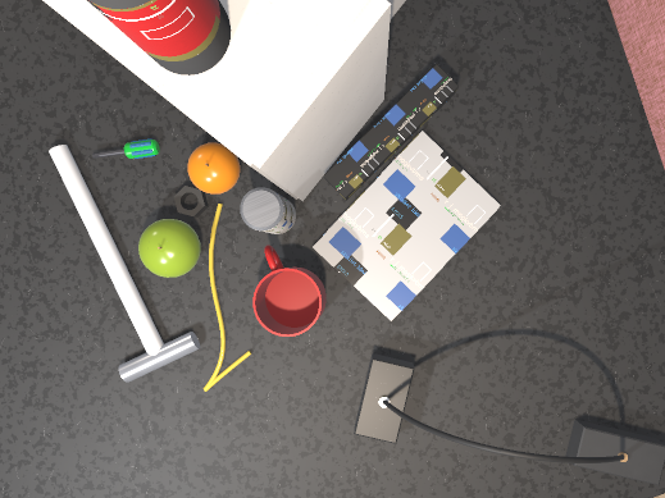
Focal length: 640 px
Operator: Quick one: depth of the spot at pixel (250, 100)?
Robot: 57.1 centimeters.
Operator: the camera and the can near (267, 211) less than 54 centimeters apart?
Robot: no
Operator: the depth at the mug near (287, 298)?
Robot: Estimated at 91.2 centimeters.
